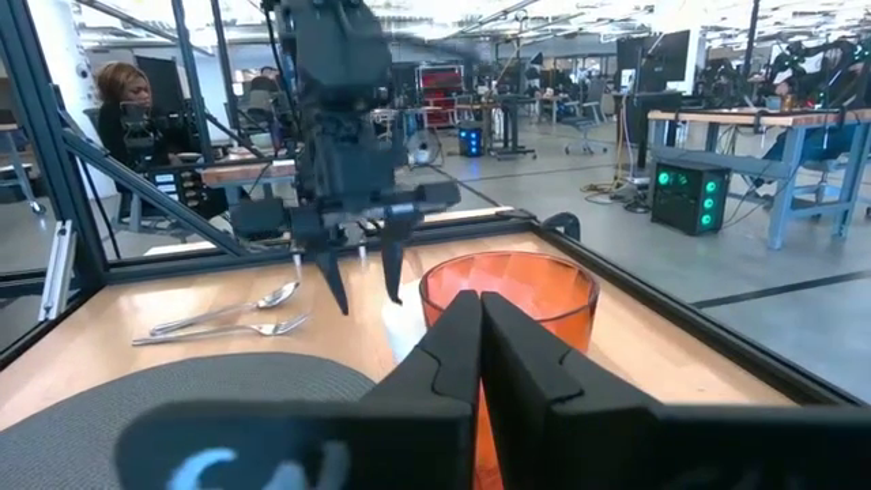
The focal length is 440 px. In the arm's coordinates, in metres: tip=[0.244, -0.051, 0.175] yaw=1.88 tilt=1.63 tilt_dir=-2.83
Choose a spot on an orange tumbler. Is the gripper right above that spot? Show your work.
Orange tumbler: at (539, 281)
Where the gripper would land: below the picture
Gap right in the picture: about 0.047 m
Gap up in the picture: about 0.137 m
Picture right, in the arm's axes = (cos(yaw), sin(yaw)) = (cos(1.88), sin(1.88)) = (-0.304, 0.953)
Picture up, in the arm's axes = (-sin(yaw), cos(yaw)) = (-0.953, -0.304)
Move = gap right * picture right + gap up * picture up = 0.047 * (-0.304, 0.953) + 0.137 * (-0.953, -0.304) = (-0.145, 0.003) m
Target = tip + move = (0.244, -0.051) + (-0.145, 0.003) = (0.099, -0.048) m
Distance to move = sqrt((-0.145)^2 + 0.003^2) = 0.145 m
Lined up (within 0.02 m)? 0.145 >= 0.02, so no
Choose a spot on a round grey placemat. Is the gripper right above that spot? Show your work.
Round grey placemat: at (59, 444)
Where the gripper would land: below the picture
Gap right in the picture: about -0.334 m
Gap up in the picture: about 0.197 m
Picture right, in the arm's axes = (cos(yaw), sin(yaw)) = (cos(1.88), sin(1.88)) = (-0.304, 0.953)
Picture up, in the arm's axes = (-sin(yaw), cos(yaw)) = (-0.953, -0.304)
Move = gap right * picture right + gap up * picture up = -0.334 * (-0.304, 0.953) + 0.197 * (-0.953, -0.304) = (-0.086, -0.378) m
Target = tip + move = (0.244, -0.051) + (-0.086, -0.378) = (0.158, -0.429) m
Distance to move = sqrt((-0.086)^2 + (-0.378)^2) = 0.388 m
Lined up (within 0.02 m)? 0.388 >= 0.02, so no
